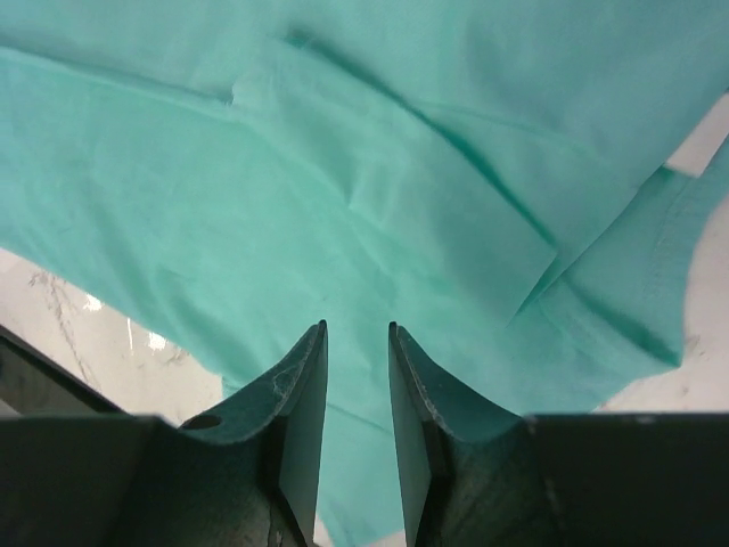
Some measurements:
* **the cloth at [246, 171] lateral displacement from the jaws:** left 2.5 inches
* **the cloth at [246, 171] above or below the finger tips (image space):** above
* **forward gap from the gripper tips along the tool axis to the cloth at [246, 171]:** 5.0 inches
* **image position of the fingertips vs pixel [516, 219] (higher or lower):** lower
